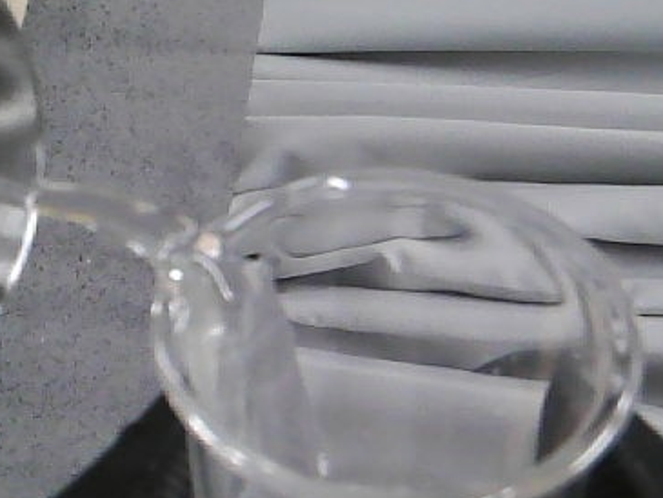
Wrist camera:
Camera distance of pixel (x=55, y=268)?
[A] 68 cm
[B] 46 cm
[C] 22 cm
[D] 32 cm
[B]
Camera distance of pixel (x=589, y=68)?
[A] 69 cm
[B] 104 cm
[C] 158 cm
[A]
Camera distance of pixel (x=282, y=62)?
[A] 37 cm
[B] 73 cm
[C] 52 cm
[B]
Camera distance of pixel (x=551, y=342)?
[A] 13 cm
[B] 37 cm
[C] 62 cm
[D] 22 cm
[A]
